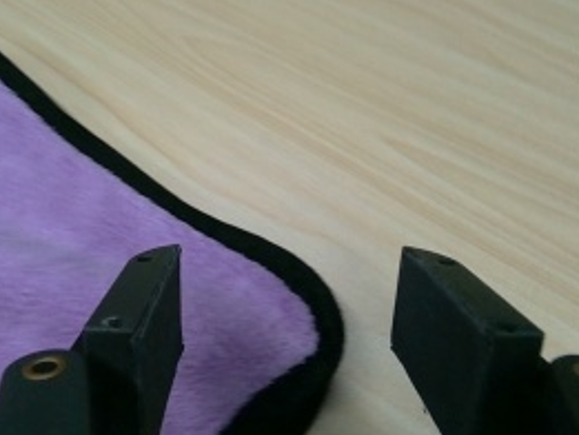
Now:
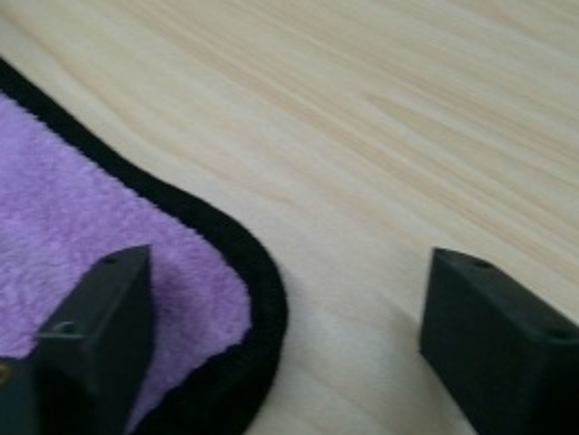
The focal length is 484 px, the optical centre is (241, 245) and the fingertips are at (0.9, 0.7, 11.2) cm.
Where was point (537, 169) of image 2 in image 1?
[534, 201]
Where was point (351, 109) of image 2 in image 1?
[373, 152]
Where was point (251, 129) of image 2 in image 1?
[289, 173]
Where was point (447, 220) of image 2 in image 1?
[459, 248]
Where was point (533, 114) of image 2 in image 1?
[529, 152]
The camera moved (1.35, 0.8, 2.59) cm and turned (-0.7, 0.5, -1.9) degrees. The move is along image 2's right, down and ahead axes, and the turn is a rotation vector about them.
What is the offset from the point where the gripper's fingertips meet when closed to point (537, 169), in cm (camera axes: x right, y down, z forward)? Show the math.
In image 1: (534, 201)
Lens distortion: small
Corrected for the turn = (534, 201) rotated by (0.7, -0.5, 1.9) degrees = (530, 205)
Parallax in y = 205 - 169 = 36 px
Pixels from centre = 205 - 245 = -40 px
Depth = (focal length * move down - pixels from centre * move ahead) / parallax = (484 * 0.8 - (-40) * 2.59) / 36 = (387.2 - (-103.6)) / 36 = 490.8 / 36 = 13.6 cm
Right of the camera = (x - centre x) * depth / focal length = (537 - 241) * 13.6 / 484 = 8.3 cm
Down from the camera = (y - centre y) * depth / focal length = (169 - 245) * 13.6 / 484 = -2.1 cm
Offset = (right, down, depth) - fingertips = (8.3, -2.1, 13.6) - (0.9, 0.7, 11.2) = (7.4, -2.8, 2.4) cm
Between the fingers? no
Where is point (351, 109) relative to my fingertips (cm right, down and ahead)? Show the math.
In image 1: (373, 152)
Lens distortion: small
Corrected for the turn = (373, 152) rotated by (0.7, -0.5, 1.9) degrees = (372, 150)
Parallax in y = 150 - 109 = 41 px
Pixels from centre = 150 - 245 = -95 px
Depth = (focal length * move down - pixels from centre * move ahead) / parallax = (484 * 0.8 - (-95) * 2.59) / 41 = (387.2 - (-246.05)) / 41 = 633.25 / 41 = 15.4 cm
Right of the camera = (x - centre x) * depth / focal length = (351 - 241) * 15.4 / 484 = 3.5 cm
Down from the camera = (y - centre y) * depth / focal length = (109 - 245) * 15.4 / 484 = -4.3 cm
Offset = (right, down, depth) - fingertips = (3.5, -4.3, 15.4) - (0.9, 0.7, 11.2) = (2.6, -5.0, 4.2) cm
Between the fingers? no
